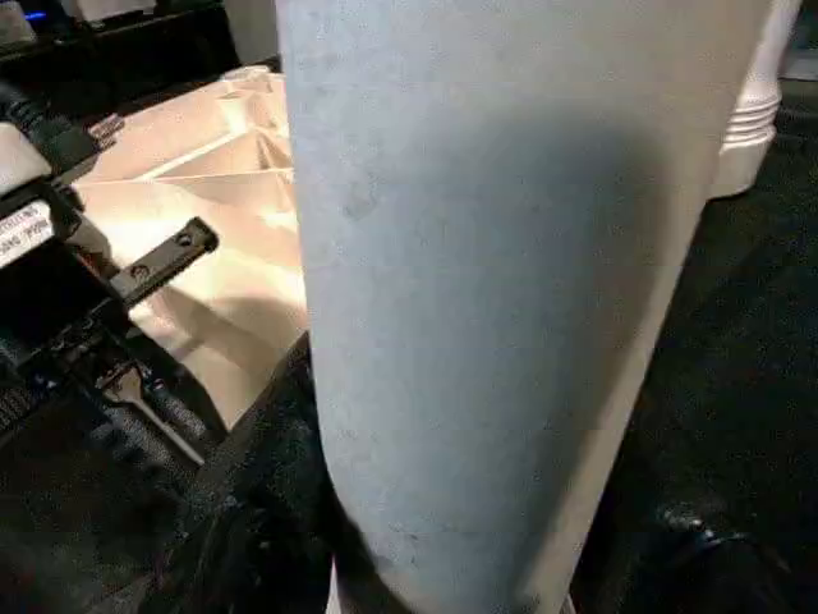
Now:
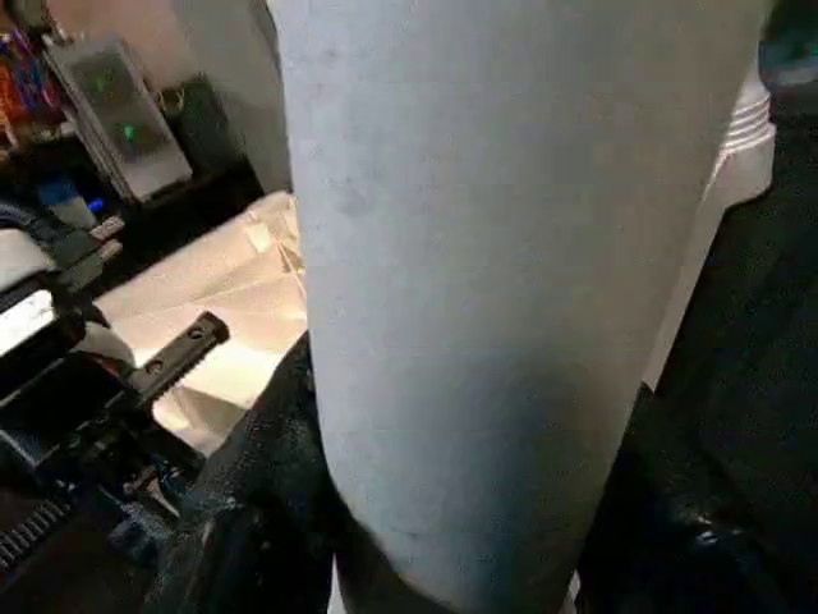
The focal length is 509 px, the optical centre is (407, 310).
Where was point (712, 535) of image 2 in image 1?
on the gripper
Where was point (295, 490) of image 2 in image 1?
on the gripper
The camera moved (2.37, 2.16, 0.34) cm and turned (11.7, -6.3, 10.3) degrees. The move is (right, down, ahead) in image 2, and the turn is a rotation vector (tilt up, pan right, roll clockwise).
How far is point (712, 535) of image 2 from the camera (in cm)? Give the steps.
Same point in image 1: it moves with the camera, so can't triangulate
Depth by eye ≈ 6.1 cm
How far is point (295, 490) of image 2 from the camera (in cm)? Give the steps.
Same point in image 1: it moves with the camera, so can't triangulate
Depth by eye ≈ 7.1 cm
